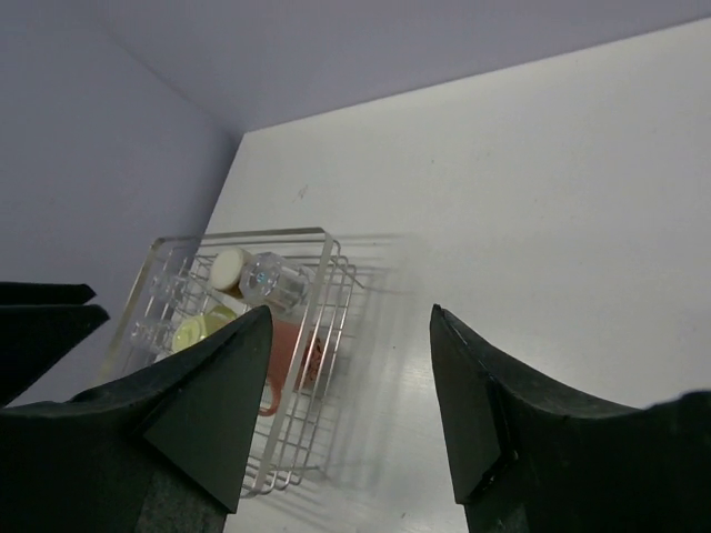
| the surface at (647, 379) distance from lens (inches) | 15 |
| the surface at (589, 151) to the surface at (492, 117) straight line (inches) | 6 |
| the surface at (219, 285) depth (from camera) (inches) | 23 |
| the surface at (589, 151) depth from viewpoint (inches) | 20 |
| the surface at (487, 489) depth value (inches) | 3 |
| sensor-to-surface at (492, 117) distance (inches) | 23 |
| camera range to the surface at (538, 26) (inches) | 21 |
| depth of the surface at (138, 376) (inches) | 3 |
